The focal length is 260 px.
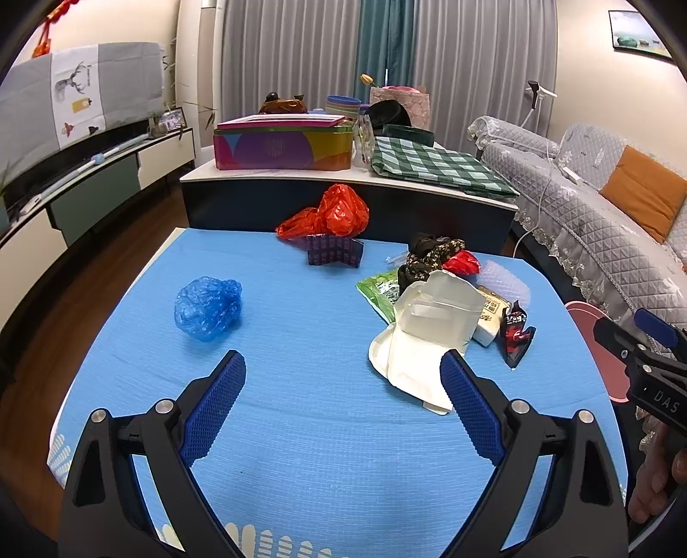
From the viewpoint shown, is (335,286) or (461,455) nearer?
(461,455)

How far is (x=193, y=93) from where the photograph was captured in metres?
1.272

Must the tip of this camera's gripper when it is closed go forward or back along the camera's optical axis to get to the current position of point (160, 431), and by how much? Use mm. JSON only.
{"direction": "back", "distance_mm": 79}

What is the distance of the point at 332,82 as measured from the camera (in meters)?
1.647

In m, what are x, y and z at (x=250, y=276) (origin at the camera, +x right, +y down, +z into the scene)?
(-0.125, -0.005, 0.341)

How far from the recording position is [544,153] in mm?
1306

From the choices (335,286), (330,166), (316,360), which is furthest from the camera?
(330,166)

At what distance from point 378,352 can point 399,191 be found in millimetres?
242

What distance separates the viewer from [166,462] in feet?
0.140

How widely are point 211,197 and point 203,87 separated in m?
1.696

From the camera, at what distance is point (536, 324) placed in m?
0.299

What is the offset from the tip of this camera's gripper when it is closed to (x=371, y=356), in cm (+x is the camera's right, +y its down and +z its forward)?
(2.7, 3.9, 11.6)

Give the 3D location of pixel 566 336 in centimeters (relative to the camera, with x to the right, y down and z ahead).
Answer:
(32.8, 8.3, 28.0)

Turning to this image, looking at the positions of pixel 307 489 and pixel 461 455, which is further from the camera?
pixel 461 455

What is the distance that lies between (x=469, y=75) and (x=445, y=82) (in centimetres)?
23.0

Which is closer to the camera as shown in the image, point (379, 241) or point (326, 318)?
point (326, 318)

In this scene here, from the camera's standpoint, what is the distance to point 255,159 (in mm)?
390

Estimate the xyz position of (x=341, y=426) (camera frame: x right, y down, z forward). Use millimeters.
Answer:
(-2, 124, 200)

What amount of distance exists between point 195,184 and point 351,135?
10.86 inches

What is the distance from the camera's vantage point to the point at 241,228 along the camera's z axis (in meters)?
0.433

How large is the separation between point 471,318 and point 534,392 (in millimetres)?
123

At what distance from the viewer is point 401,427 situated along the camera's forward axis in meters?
0.201

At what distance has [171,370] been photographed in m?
0.217

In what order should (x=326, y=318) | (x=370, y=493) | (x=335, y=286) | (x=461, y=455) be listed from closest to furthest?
(x=370, y=493) → (x=461, y=455) → (x=326, y=318) → (x=335, y=286)

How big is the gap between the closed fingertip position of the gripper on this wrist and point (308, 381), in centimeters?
12.2

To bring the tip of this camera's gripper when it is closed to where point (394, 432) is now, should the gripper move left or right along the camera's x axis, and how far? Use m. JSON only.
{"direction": "right", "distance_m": 0.044}

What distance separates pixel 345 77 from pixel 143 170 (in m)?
1.584
